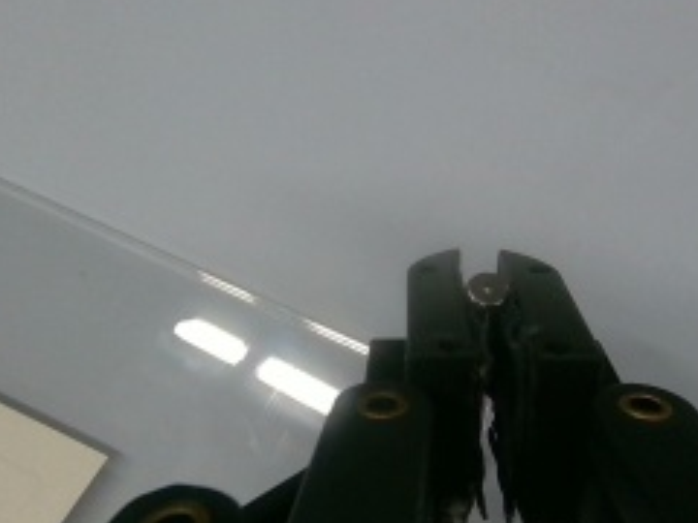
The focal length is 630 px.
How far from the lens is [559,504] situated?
79 millimetres

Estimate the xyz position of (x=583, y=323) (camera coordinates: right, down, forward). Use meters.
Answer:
(0.032, 0.008, 0.083)

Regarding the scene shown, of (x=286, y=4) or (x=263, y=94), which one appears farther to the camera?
(x=286, y=4)

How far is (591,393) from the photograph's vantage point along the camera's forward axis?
0.075 metres

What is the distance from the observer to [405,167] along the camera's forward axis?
0.626 feet

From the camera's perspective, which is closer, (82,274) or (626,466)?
(626,466)

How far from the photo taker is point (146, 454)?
0.510ft

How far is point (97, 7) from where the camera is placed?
267 mm

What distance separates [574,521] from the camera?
0.257 feet

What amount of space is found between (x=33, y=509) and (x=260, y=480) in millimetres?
54

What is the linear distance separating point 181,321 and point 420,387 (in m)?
0.109

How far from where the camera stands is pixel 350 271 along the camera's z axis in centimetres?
17.4

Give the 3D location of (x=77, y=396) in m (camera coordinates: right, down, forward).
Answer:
(-0.069, 0.035, 0.168)

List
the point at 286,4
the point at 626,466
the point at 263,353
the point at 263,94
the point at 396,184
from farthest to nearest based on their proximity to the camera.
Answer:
the point at 286,4, the point at 263,94, the point at 396,184, the point at 263,353, the point at 626,466

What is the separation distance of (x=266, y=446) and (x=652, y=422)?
10.3cm

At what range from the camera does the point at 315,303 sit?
0.170 meters

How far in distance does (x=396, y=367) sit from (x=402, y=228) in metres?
0.092

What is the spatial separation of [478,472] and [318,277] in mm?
99

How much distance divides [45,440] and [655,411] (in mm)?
146

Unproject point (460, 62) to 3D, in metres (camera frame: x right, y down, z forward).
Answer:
(0.038, -0.067, 0.211)

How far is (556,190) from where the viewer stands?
0.576 ft

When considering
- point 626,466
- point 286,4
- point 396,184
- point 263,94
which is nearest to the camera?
point 626,466
